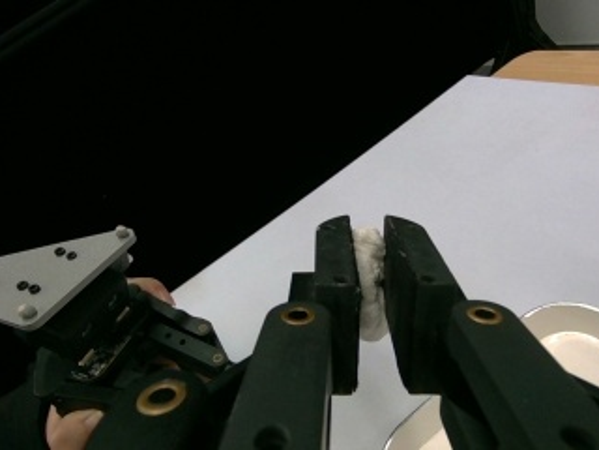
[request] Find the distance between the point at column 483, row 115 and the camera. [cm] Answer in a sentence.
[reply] The point at column 483, row 115 sits 43.3 centimetres from the camera.
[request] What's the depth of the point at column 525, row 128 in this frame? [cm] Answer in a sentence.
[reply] The point at column 525, row 128 lies at roughly 37.7 centimetres from the camera.
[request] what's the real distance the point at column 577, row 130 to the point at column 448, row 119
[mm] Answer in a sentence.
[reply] The vector from the point at column 577, row 130 to the point at column 448, row 119 has a length of 155 millimetres.
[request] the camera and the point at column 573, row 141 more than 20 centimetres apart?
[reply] yes
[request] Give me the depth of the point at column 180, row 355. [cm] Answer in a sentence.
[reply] The z-distance from the camera to the point at column 180, row 355 is 22.8 centimetres.
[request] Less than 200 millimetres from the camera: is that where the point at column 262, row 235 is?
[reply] no
